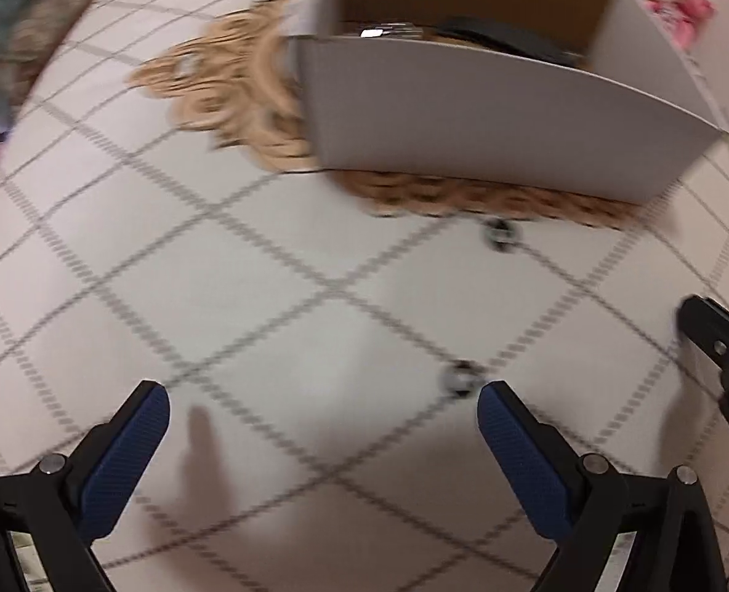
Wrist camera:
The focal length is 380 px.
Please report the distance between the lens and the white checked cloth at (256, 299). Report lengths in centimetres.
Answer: About 13.9 centimetres.
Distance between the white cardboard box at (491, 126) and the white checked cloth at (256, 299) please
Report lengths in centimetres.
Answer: About 10.9 centimetres.
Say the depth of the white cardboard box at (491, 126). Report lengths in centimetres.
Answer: About 12.1 centimetres.
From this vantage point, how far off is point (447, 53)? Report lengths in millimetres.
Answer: About 90 millimetres.
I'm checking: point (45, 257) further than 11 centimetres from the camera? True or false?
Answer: True.
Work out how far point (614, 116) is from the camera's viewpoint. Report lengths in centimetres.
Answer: About 10.3 centimetres.
